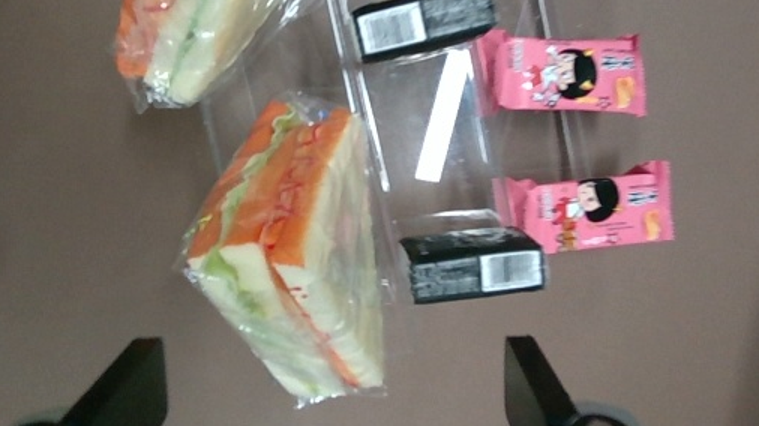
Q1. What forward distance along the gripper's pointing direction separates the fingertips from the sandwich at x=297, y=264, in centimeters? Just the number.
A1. 2.7

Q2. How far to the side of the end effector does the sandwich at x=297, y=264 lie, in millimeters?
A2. left by 15

